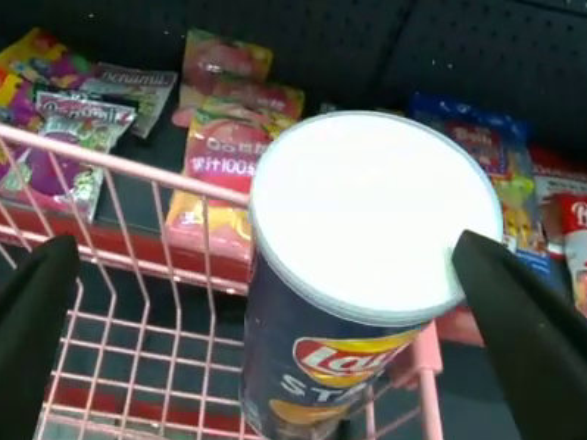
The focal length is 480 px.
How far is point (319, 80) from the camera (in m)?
0.624
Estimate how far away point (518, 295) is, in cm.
10.5
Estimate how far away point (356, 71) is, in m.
0.606
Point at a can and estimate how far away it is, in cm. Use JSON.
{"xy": [371, 190], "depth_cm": 14.3}
